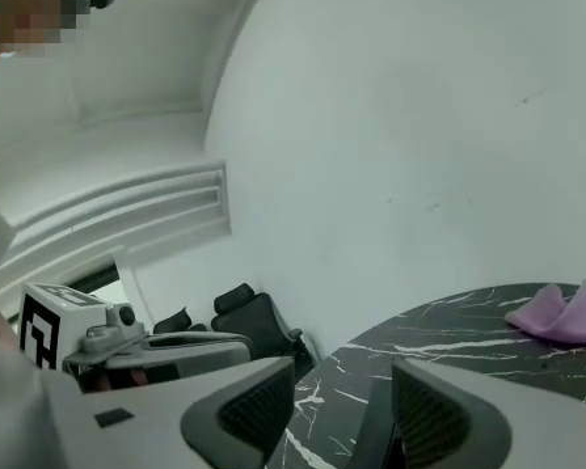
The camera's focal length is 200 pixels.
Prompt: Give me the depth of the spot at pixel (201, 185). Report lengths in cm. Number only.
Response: 173.6

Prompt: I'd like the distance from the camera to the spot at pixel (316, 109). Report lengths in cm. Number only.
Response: 75.6

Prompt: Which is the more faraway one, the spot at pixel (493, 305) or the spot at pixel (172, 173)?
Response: spot at pixel (172, 173)

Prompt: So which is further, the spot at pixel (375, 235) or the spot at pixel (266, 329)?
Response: spot at pixel (266, 329)

